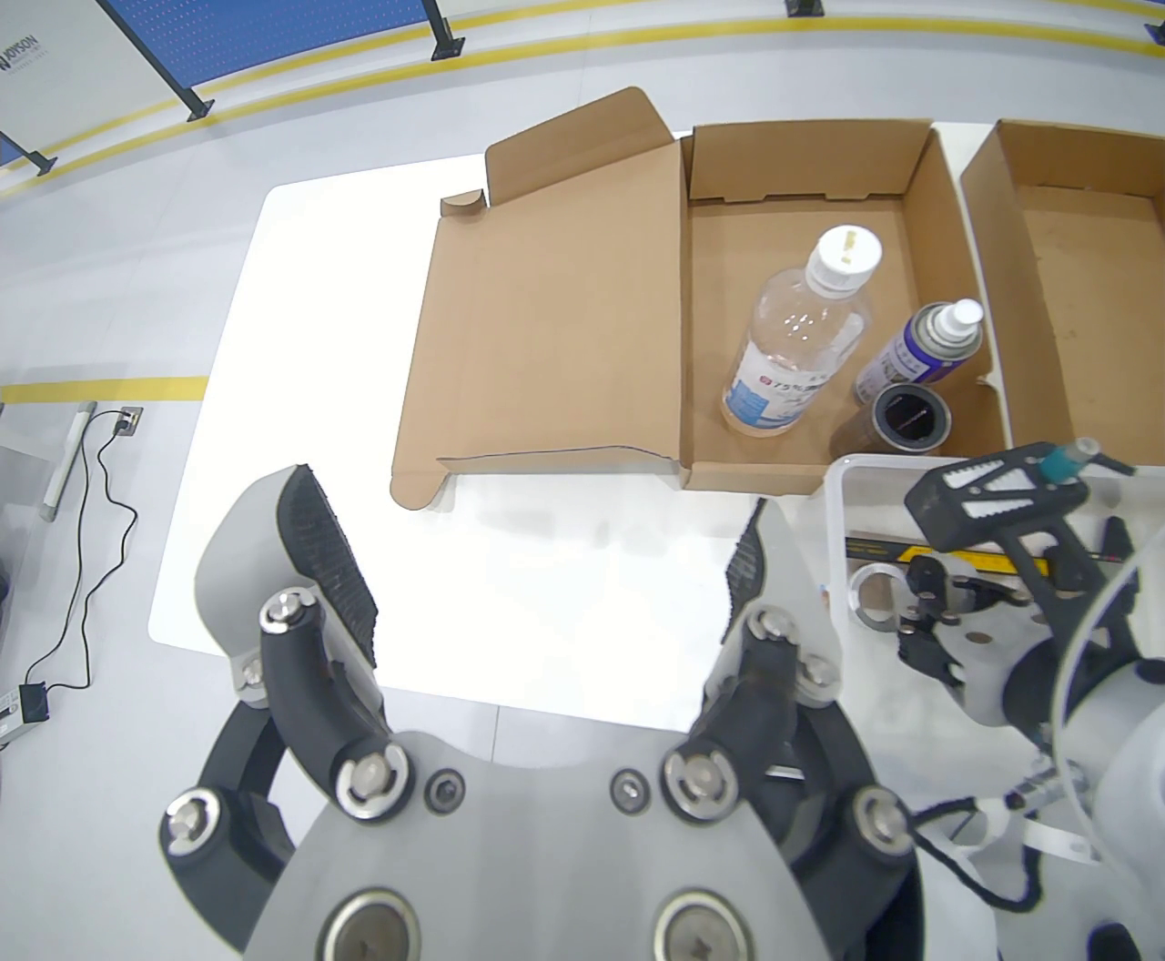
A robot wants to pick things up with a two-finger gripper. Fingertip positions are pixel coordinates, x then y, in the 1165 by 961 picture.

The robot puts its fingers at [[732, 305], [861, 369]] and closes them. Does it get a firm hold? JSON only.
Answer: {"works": false, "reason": "misses"}

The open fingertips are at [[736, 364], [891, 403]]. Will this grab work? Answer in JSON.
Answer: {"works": false, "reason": "misses"}

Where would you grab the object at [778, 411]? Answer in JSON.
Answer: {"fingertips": [[757, 281], [886, 323]]}

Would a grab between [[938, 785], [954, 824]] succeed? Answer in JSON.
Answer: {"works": true}

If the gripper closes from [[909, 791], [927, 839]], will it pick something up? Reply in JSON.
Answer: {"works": false, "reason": "blocked"}

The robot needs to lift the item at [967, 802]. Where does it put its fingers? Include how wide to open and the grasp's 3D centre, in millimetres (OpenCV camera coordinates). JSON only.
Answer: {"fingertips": [[939, 782], [952, 831]], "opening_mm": 35, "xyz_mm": [282, 229, 282]}

